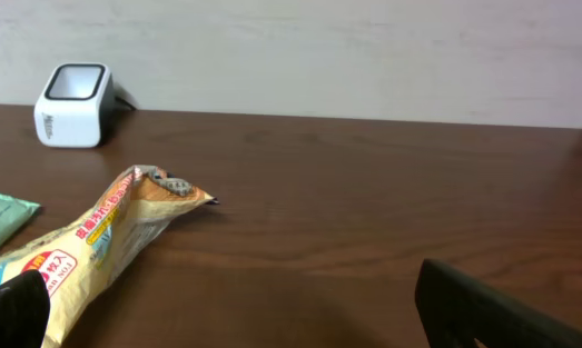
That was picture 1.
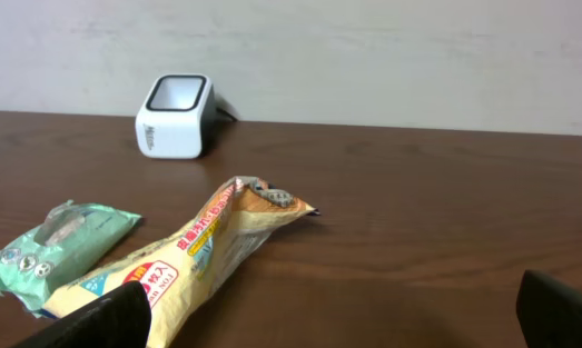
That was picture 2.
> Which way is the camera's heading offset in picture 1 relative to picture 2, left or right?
right
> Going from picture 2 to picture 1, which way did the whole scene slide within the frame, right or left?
left
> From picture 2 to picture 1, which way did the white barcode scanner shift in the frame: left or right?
left
